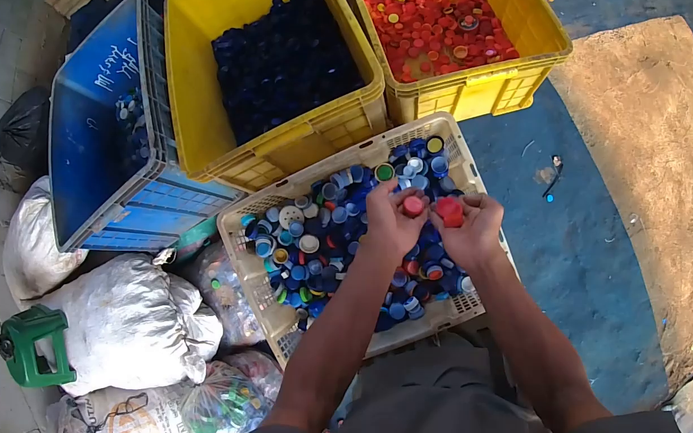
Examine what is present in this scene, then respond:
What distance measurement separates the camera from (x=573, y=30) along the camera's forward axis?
51.75 inches

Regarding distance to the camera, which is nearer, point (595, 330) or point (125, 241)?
point (125, 241)

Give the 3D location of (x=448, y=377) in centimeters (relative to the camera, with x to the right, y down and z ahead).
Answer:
(14.1, 23.1, 44.0)

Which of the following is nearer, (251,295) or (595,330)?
(251,295)

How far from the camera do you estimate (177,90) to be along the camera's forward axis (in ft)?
2.228

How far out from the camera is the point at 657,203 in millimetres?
1138

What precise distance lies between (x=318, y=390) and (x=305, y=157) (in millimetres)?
524

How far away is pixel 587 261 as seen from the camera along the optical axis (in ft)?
3.947

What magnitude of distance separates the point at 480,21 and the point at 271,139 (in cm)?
74.0

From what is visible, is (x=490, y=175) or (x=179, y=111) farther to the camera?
(x=490, y=175)

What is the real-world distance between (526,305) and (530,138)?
3.850 ft

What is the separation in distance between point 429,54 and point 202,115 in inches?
25.55

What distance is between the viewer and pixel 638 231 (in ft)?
3.773

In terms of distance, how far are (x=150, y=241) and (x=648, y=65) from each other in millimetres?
2414

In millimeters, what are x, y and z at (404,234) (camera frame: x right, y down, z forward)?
(79, 25, 468)

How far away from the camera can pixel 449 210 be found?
0.521 meters

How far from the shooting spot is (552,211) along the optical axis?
1.275 meters

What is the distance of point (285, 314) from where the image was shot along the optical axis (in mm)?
696

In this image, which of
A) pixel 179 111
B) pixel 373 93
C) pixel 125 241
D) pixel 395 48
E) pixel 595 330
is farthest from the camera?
pixel 595 330

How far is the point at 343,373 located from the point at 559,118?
145.5 centimetres

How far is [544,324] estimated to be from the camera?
0.353m

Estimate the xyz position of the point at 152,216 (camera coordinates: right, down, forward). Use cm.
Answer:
(-48.5, -0.1, 76.4)

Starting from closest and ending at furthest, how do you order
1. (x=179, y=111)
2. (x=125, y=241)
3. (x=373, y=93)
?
1. (x=373, y=93)
2. (x=179, y=111)
3. (x=125, y=241)
